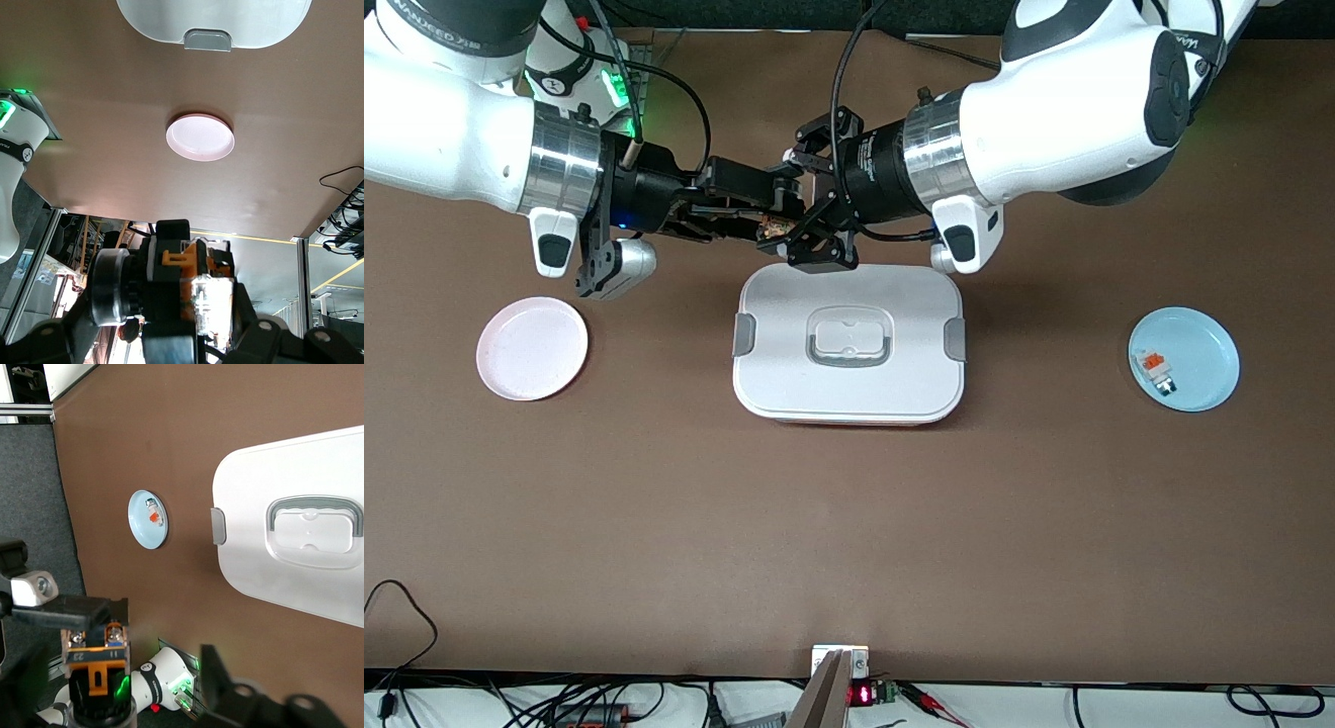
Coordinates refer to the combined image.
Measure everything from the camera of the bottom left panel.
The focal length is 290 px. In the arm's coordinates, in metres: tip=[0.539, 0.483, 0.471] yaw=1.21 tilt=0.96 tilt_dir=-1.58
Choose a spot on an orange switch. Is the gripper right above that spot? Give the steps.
Orange switch: at (96, 656)
Spot straight below the gripper: (353, 531)
Gap right in the picture ≈ -0.024 m
Gap up in the picture ≈ -0.015 m
Picture right, in the arm's axes = (cos(yaw), sin(yaw)) = (cos(1.21), sin(1.21)) = (0.353, 0.936)
Picture up, in the arm's axes = (-sin(yaw), cos(yaw)) = (-0.936, 0.353)
Move = gap right × picture right + gap up × picture up = -0.024 × (0.353, 0.936) + (-0.015) × (-0.936, 0.353) = (0.006, -0.028) m
Goal = tip + move = (0.539, 0.483) + (0.006, -0.028) = (0.545, 0.455) m
Distance to move = √(0.006² + (-0.028)²) = 0.029 m
Lined up (within 0.02 m)? 0.029 ≥ 0.02, so no
